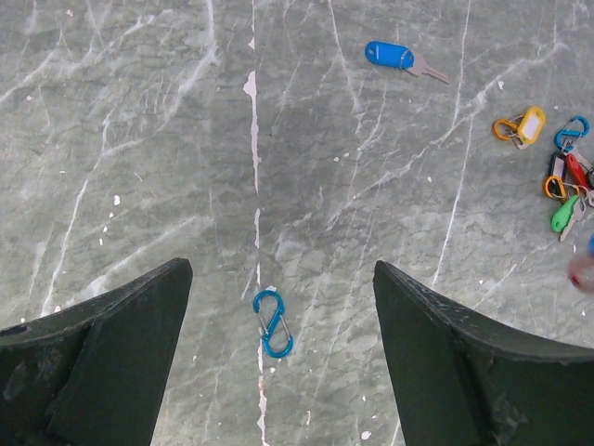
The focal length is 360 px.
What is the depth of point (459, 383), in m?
0.07
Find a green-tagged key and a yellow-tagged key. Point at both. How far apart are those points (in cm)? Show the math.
Green-tagged key: pixel (561, 217), depth ≈ 37.0 cm
Yellow-tagged key: pixel (531, 125), depth ≈ 36.4 cm
Offset in the image plane ≈ 10.0 cm
Depth offset = 37.0 - 36.4 = 0.6 cm
Straight-line distance = sqrt(offset in the image plane^2 + depth offset^2) = sqrt(10.0^2 + 0.6^2) = 10.0 cm
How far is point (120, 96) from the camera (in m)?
0.26
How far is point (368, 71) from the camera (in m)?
0.33
